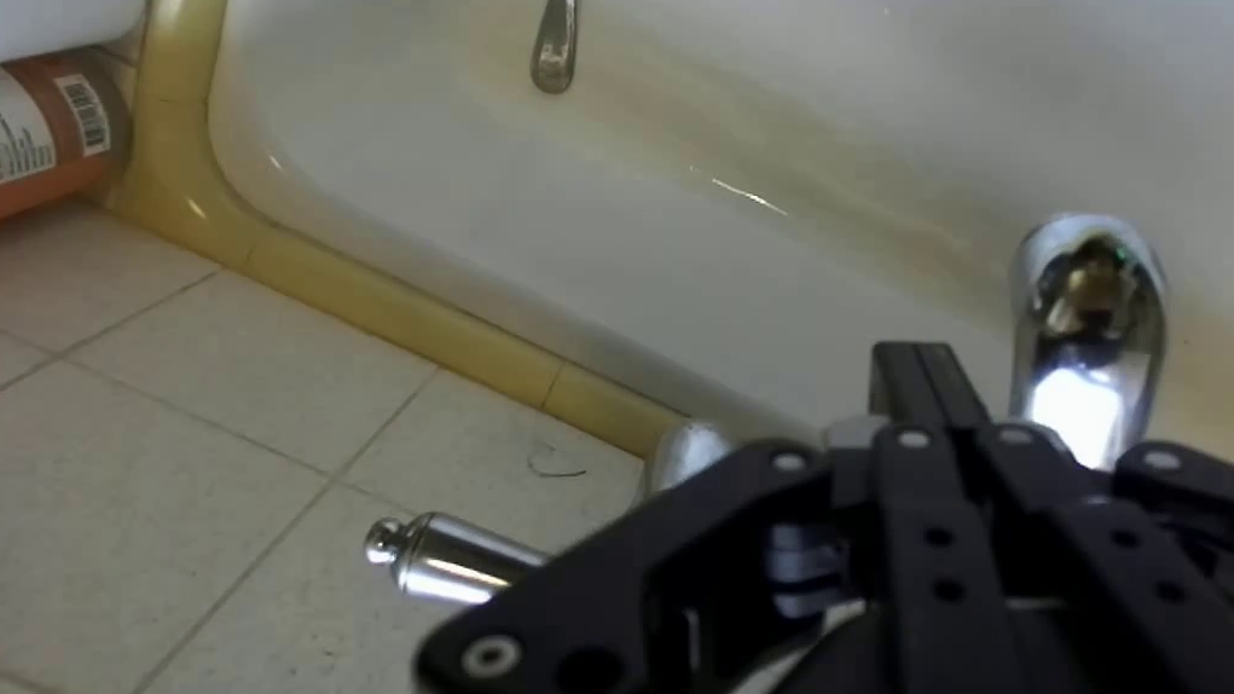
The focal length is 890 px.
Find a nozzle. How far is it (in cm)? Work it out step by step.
Pixel: (1089, 323)
Endpoints: (1013, 340), (1166, 344)
Size in the image = √((1166 − 1013)² + (344 − 340)²) = 153 px
Real size ≈ 2.8 cm
Distance from the camera = focal length × real size / size in the image = 890 × 2.8 / 153 = 16.3 cm
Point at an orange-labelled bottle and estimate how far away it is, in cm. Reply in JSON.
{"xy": [44, 132], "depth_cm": 35.0}
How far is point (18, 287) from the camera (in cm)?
35.2
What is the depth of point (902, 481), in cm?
11.4
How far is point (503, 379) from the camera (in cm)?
42.7
